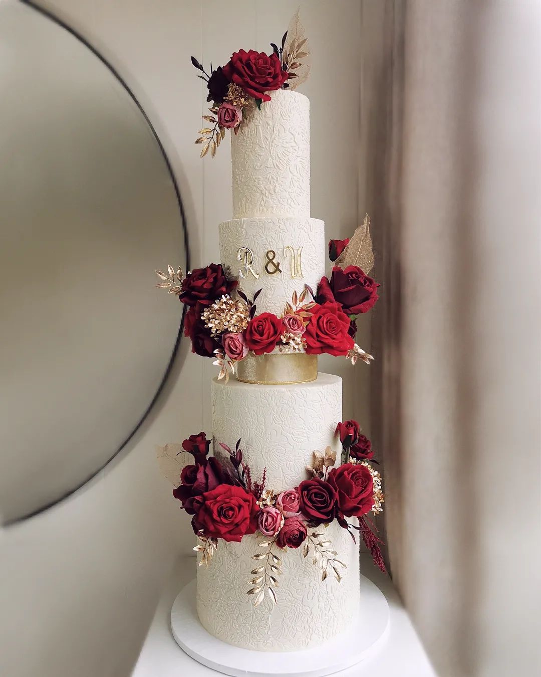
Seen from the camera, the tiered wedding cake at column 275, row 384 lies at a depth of 100.5 centimetres.
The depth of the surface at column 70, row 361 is 132.5 centimetres.
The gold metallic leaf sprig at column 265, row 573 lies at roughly 93.4 centimetres from the camera.
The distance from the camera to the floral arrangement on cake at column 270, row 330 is 94.5 centimetres.
